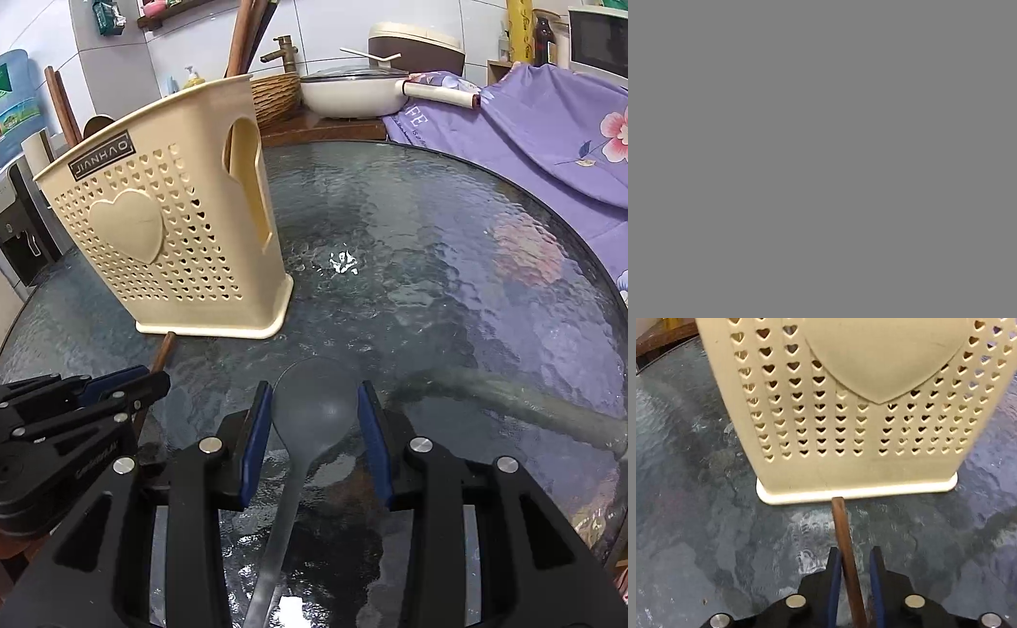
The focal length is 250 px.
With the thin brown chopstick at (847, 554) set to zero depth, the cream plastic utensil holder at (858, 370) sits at -4 centimeters.
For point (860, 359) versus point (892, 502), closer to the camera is point (860, 359).
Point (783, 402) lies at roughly 10 centimeters from the camera.
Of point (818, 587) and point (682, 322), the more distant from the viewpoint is point (682, 322).
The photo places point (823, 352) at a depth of 8 centimeters.
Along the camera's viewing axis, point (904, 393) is 9 centimeters out.
